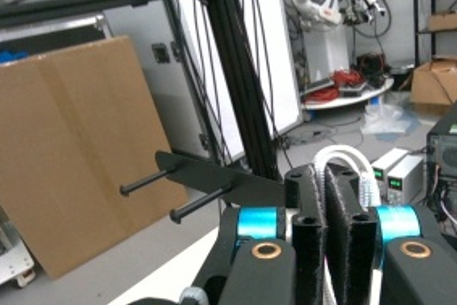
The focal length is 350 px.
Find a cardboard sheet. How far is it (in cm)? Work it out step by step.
Location: (54, 141)
Opposite edges: (28, 58), (99, 252)
Size in the image = sqrt((99 - 28)^2 + (252 - 58)^2) = 207 px
Actual size: about 89.7 cm
Distance = focal length * actual size / size in the image = 350 * 89.7 / 207 = 151.7 cm
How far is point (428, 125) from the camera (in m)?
2.253
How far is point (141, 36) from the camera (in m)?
1.975
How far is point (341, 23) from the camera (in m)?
2.558
